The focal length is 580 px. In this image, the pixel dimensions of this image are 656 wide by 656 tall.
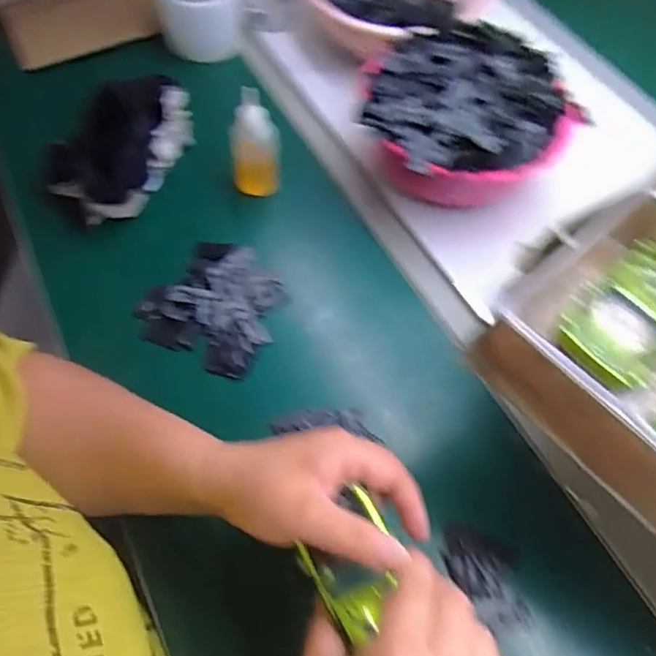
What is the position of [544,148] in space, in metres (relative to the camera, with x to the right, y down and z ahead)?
(0.187, -0.155, 0.509)

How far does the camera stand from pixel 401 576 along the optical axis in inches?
12.24

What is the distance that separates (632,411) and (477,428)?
19.1 centimetres

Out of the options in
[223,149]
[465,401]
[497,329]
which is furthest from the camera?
[223,149]

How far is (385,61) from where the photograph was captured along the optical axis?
0.54 m

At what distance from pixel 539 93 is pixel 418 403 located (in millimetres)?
294

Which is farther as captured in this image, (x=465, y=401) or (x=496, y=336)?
(x=465, y=401)

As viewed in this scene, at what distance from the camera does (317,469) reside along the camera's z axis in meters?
0.34

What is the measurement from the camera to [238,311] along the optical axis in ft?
1.65

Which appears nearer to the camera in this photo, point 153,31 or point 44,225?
point 44,225

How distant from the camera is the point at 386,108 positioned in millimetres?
511

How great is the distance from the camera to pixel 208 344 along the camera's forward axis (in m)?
0.49

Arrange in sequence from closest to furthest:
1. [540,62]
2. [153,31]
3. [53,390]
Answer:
[53,390] < [540,62] < [153,31]

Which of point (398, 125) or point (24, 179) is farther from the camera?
point (24, 179)

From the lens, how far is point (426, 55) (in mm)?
539

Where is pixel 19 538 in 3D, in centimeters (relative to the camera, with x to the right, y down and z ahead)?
(-15.2, 10.4, 28.3)

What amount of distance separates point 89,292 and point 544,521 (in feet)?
1.64

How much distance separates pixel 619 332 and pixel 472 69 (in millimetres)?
281

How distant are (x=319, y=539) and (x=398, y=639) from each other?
66 mm

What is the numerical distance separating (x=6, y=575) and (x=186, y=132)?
47.3 centimetres

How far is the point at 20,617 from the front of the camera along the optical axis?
0.877 ft

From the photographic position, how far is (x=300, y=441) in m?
0.35

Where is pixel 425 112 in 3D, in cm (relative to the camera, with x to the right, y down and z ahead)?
(8.4, -18.6, 50.6)
